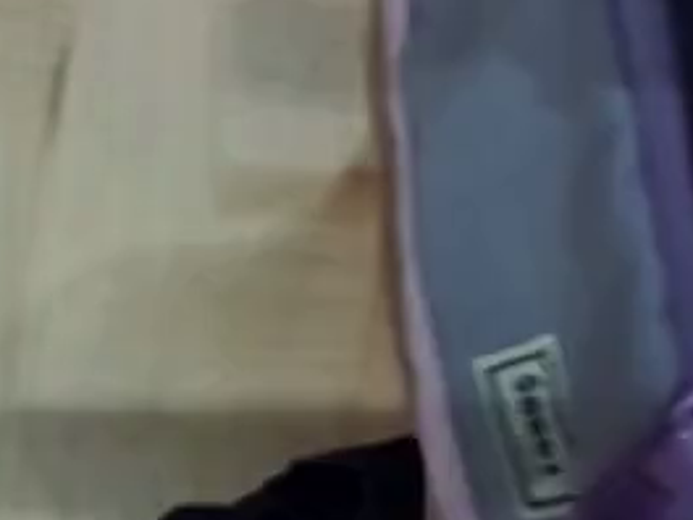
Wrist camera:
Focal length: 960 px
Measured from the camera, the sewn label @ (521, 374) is 208 mm away.
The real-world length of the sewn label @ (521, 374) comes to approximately 38 mm.
